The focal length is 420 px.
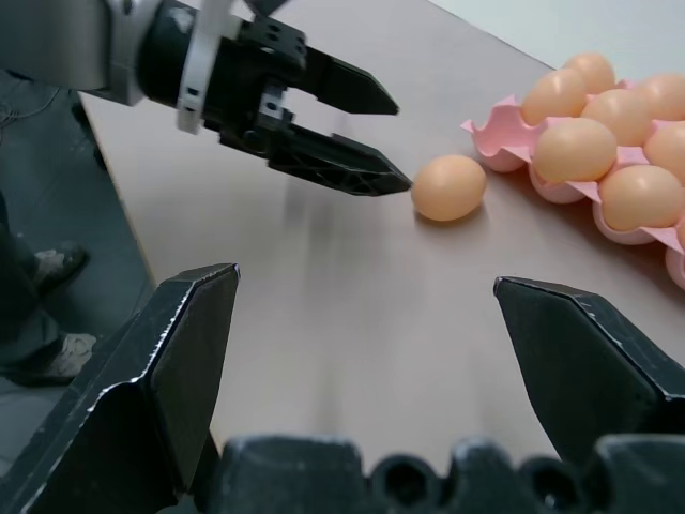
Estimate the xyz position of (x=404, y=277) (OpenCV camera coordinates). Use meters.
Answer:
(0.039, 0.013, 0.247)

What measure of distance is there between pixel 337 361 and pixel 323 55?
0.178 metres

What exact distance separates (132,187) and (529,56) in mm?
377

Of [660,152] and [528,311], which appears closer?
[528,311]

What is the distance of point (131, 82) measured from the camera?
20.3 centimetres

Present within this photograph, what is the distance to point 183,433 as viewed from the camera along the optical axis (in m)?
0.066

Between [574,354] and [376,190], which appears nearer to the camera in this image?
[574,354]

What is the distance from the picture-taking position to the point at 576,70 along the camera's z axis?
31.1 cm

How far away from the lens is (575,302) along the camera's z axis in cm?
7.4

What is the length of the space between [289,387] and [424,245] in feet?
0.388

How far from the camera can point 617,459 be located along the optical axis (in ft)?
0.169

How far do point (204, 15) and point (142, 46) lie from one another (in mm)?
34

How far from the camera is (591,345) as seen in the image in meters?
0.069

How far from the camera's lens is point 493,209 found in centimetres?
27.9

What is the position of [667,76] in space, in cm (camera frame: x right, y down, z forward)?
(22.6, -12.3, 28.6)

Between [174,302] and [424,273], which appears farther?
[424,273]

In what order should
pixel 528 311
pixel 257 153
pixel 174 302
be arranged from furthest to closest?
1. pixel 257 153
2. pixel 528 311
3. pixel 174 302

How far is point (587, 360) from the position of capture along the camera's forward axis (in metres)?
0.070

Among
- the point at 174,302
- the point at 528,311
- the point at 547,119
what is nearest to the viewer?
the point at 174,302

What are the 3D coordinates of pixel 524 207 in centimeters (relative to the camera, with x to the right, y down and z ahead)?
(12.5, -3.2, 28.0)

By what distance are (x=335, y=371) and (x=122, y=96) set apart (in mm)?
173

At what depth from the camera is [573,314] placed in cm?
7.3

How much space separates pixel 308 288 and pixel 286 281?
1.4cm
